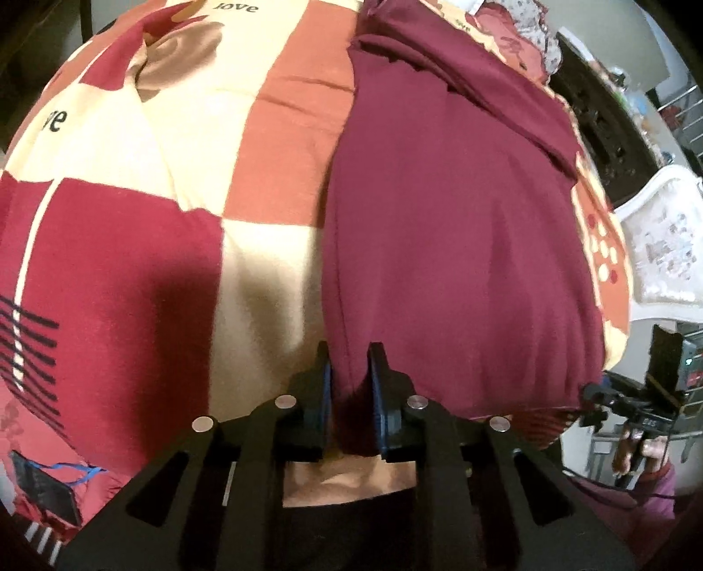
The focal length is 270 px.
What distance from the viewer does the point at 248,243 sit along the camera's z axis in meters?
0.126

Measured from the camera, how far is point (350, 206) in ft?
0.448

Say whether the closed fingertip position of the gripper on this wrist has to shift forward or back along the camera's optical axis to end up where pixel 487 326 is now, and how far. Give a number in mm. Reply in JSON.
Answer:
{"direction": "forward", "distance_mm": 27}

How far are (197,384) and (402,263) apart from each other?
0.118m

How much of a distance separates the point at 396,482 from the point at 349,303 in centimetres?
11.6

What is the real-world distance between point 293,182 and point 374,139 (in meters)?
0.064

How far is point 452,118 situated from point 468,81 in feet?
0.308

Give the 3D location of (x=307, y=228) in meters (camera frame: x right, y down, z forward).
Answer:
(-0.022, -0.032, 0.143)

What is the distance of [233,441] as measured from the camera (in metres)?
0.064

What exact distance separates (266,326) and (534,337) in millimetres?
181

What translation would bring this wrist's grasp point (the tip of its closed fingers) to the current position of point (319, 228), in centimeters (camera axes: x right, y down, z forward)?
(-1.6, -6.7, 1.4)

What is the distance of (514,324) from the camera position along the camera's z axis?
16.1cm

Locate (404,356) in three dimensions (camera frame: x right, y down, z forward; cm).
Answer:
(2.9, 3.6, 13.5)

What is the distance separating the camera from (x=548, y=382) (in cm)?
15.8

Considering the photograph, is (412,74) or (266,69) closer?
(266,69)

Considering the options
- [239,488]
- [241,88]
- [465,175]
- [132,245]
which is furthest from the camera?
[465,175]

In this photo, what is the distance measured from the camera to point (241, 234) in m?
0.125

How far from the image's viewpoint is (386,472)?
0.129 m

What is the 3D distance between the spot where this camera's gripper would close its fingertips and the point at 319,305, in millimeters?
30

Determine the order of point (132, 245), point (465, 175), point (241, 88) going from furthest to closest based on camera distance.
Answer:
point (465, 175)
point (241, 88)
point (132, 245)

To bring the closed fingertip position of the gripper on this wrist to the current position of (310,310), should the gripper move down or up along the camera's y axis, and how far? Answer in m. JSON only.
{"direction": "up", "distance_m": 0.024}

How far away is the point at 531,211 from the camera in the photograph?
8.23 inches

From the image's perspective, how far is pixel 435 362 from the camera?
0.463 ft

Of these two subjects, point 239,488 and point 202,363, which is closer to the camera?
point 239,488

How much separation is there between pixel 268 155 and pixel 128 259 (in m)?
0.098

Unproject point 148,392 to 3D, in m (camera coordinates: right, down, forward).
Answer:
(-0.086, 0.046, 0.087)

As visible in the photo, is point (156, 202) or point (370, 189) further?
point (370, 189)
